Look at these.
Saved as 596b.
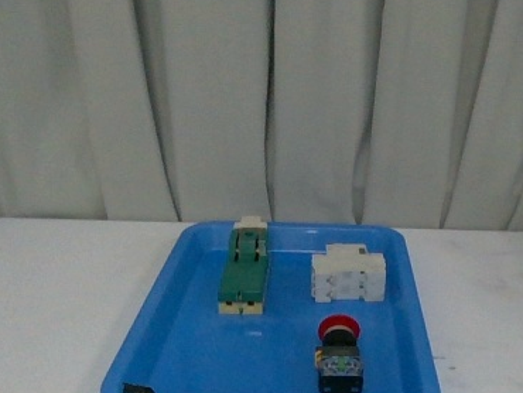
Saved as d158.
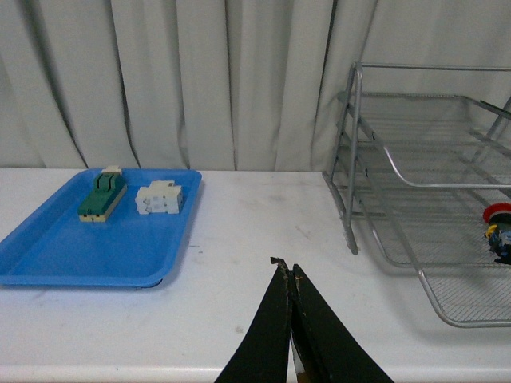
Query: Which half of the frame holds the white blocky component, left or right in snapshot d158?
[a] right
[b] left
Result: b
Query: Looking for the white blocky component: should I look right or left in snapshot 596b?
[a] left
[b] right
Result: b
